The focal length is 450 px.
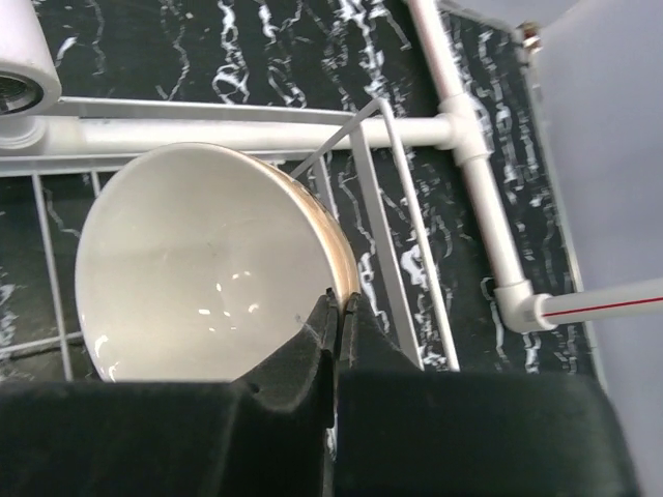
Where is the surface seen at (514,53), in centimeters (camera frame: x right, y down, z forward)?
(23.3, -24.9, 55.5)

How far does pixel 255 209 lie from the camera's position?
7.64 inches

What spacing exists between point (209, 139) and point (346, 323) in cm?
22.1

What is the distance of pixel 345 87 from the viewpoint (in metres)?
0.407

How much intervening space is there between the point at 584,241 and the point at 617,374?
17.1 centimetres

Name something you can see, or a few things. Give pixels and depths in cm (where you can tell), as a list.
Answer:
- white-wire dish rack (376,207)
- bowl (202,259): 20.9 cm

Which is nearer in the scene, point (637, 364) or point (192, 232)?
point (192, 232)

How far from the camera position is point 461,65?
0.496 m

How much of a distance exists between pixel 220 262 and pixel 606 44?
563 mm

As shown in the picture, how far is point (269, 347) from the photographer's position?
7.88 inches

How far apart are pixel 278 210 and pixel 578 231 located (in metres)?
0.511

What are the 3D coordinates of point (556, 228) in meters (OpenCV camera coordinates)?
(0.268, -0.024, 0.514)

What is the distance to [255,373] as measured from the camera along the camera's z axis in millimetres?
85

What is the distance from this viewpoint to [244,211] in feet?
0.643

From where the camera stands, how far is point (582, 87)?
1.824 feet

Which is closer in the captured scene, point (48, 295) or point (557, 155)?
point (48, 295)

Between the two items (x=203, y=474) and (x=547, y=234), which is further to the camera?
(x=547, y=234)

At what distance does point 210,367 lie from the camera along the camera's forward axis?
20.0 cm
